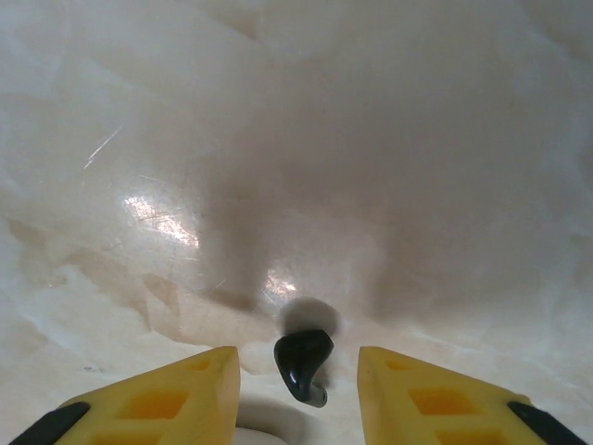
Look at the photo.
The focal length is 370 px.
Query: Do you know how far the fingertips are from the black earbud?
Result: 0.7 centimetres
